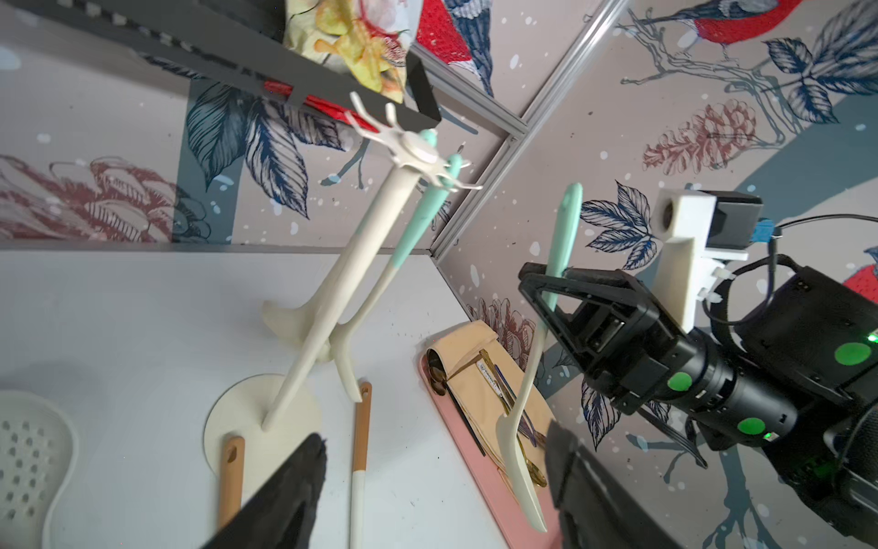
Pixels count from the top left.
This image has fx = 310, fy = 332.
Operator: By how much should the gripper move forward to bring its tips level with the handle at <233, 449>?
Robot: roughly 0.169 m
Operator: Which way should the end effector shift to line up with the handle at <233, 449>, left or right?
Robot: left
Operator: Should the gripper go up or down in the onboard camera view so it's aimed squarely at the handle at <233, 449>?
Robot: down
